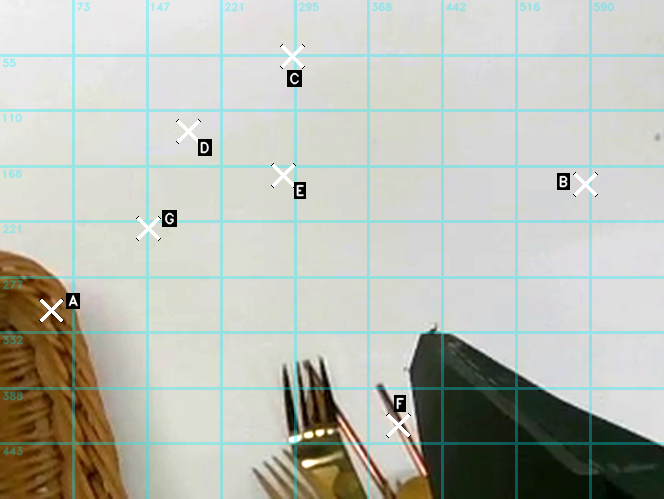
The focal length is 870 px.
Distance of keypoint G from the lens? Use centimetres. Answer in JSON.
{"estimate_cm": 43.0}

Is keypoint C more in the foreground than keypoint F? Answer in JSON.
{"estimate": false}

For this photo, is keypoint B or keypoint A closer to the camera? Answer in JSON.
{"estimate": "keypoint A"}

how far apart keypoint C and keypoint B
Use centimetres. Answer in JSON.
{"estimate_cm": 18.2}

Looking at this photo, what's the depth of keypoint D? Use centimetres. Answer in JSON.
{"estimate_cm": 45.9}

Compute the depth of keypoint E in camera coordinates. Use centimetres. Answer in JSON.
{"estimate_cm": 46.4}

